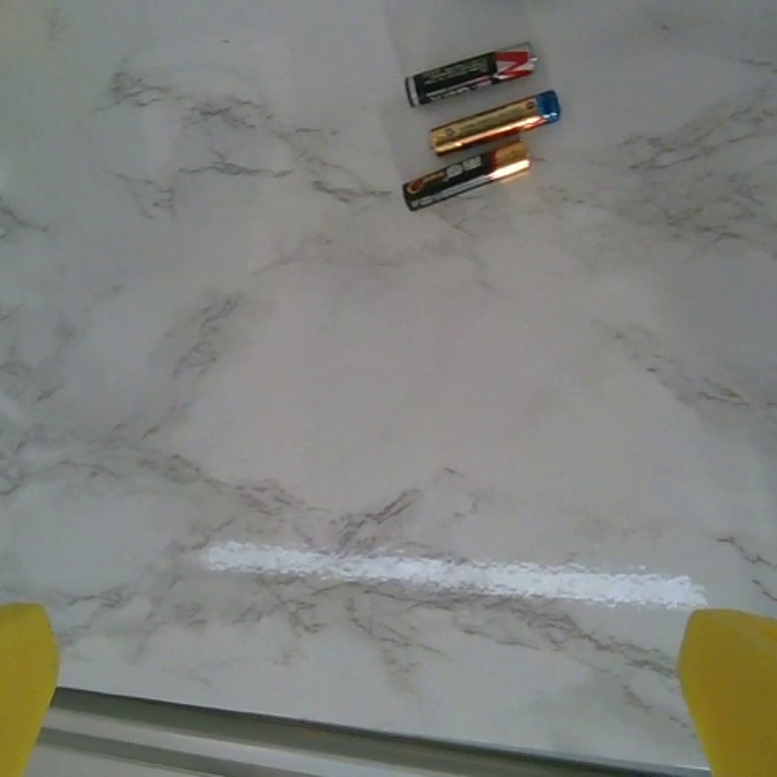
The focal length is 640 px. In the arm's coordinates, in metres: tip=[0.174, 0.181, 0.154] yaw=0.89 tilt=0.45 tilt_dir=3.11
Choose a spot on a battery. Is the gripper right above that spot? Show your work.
Battery: at (491, 68)
Going straight down, the gripper lands at: (480, 464)
Error right in the picture ≈ 0.003 m
Error up in the picture ≈ 0.133 m
Picture right, in the arm's axes = (cos(yaw), sin(yaw)) = (cos(0.89), sin(0.89)) = (0.629, 0.777)
Picture up, in the arm's axes = (-sin(yaw), cos(yaw)) = (-0.777, 0.629)
Move = error right × picture right + error up × picture up = 0.003 × (0.629, 0.777) + 0.133 × (-0.777, 0.629) = (-0.101, 0.086) m
New position = tip + move = (0.174, 0.181) + (-0.101, 0.086) = (0.073, 0.267) m
Distance to move = √((-0.101)² + 0.086²) = 0.133 m
Lined up (within 0.02 m)? 0.133 ≥ 0.02, so no
